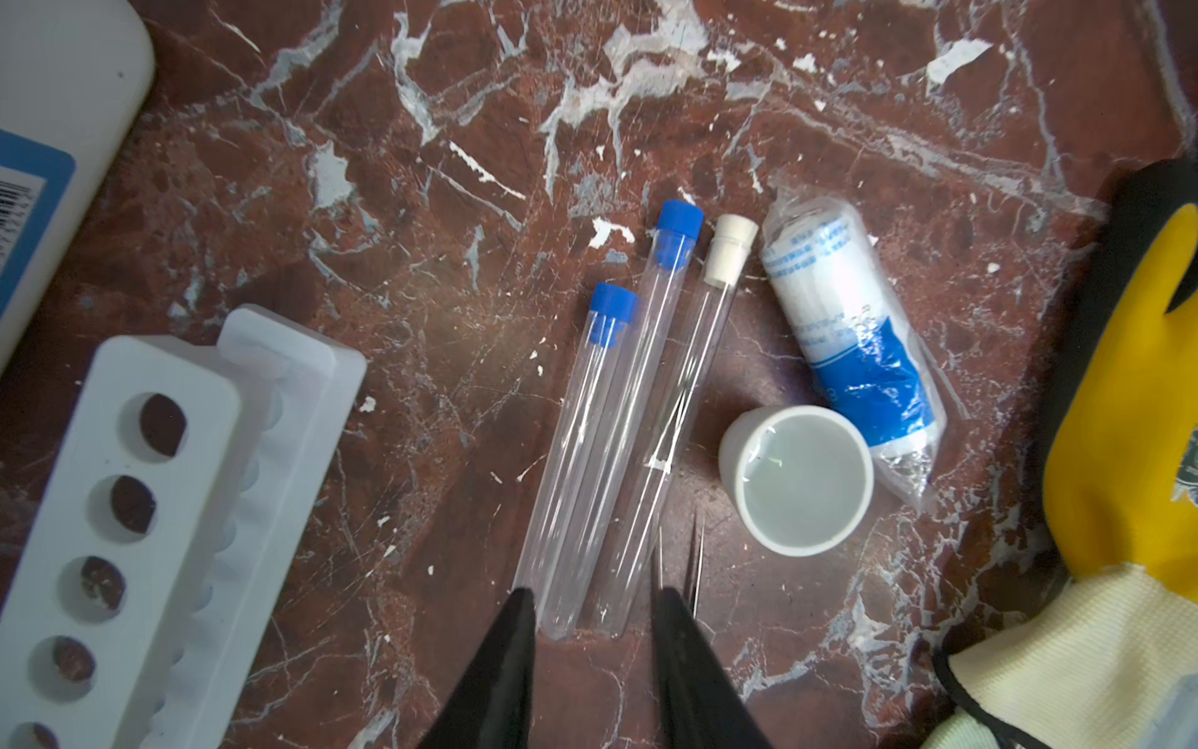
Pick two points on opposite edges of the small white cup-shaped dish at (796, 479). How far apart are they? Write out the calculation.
Physical span ≈ 4.7 cm
Edge pixels: (767, 407), (832, 547)
Apparent span = √((832 - 767)² + (547 - 407)²) = 154 px
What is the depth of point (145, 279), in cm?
15.0
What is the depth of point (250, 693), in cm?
16.4
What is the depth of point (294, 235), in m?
0.152
